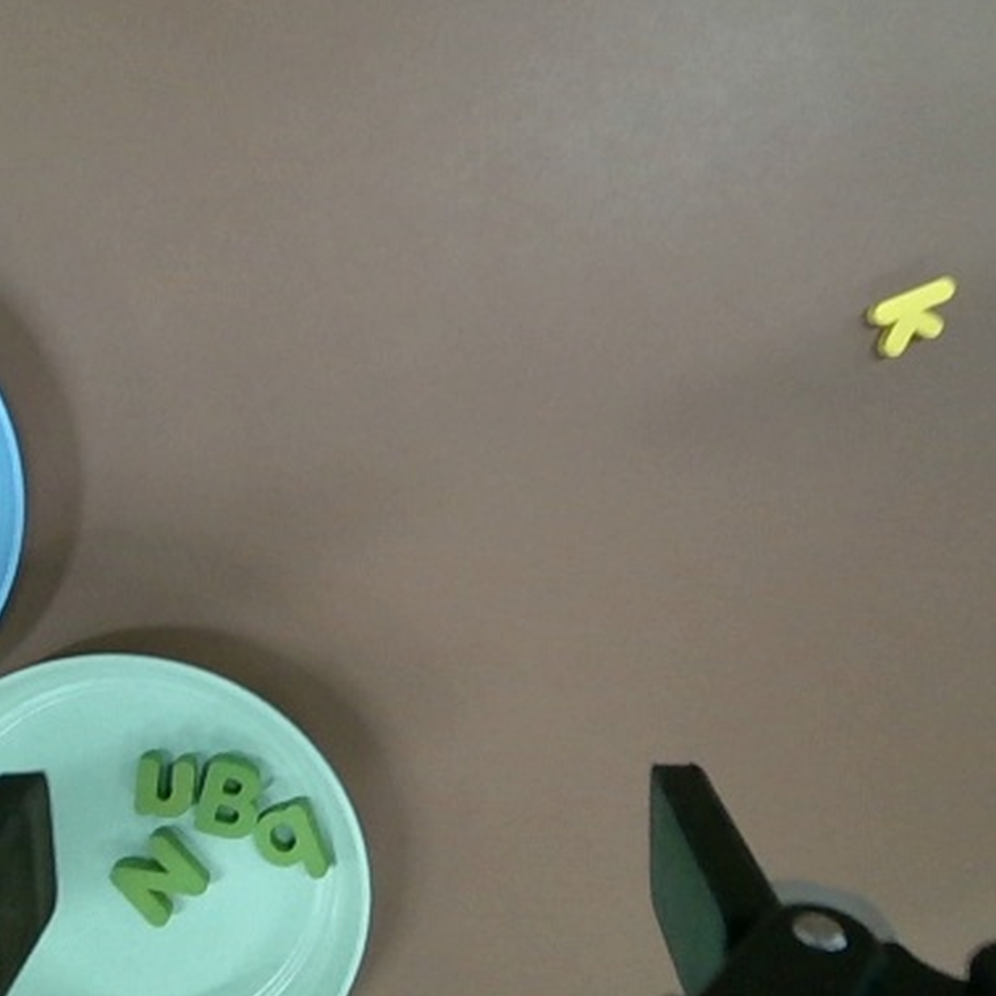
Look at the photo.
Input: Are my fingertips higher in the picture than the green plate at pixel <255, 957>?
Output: yes
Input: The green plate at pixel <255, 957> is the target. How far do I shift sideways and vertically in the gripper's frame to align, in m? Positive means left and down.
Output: 0.056, 0.195
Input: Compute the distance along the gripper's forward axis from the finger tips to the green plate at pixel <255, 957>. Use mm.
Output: 235
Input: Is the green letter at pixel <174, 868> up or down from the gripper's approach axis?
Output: down
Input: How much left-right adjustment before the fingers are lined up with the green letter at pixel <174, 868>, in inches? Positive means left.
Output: 3.4
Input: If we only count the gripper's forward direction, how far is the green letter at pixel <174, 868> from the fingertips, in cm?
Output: 23.0
